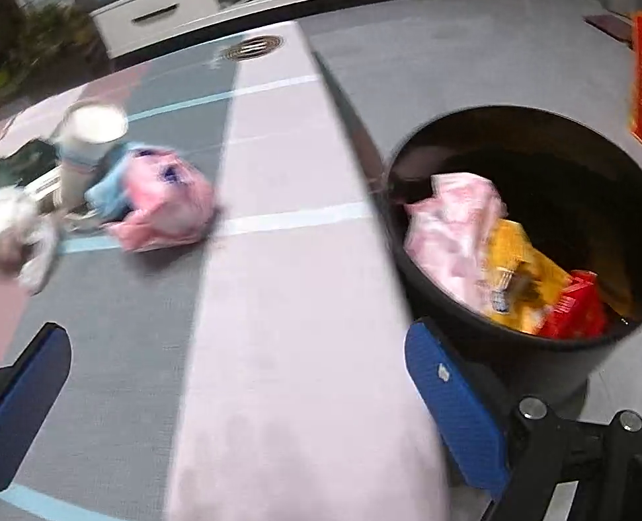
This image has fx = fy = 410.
| camera-to-point at (578, 201) distance | 311 millimetres |
| less depth (the point at (523, 57) vs the point at (396, 350)) | the point at (396, 350) |
| the point at (0, 477)/the point at (137, 57) closer to camera | the point at (0, 477) |
| farther from camera (the point at (568, 343) vs the point at (552, 373)) | the point at (552, 373) |
| 3D distance between the point at (552, 373) and the point at (137, 57) | 2094 millimetres |
| the point at (0, 477) ↔ the point at (396, 350) distance | 183 millimetres |
| measured distance the point at (568, 343) to the point at (523, 57) | 1394 millimetres |
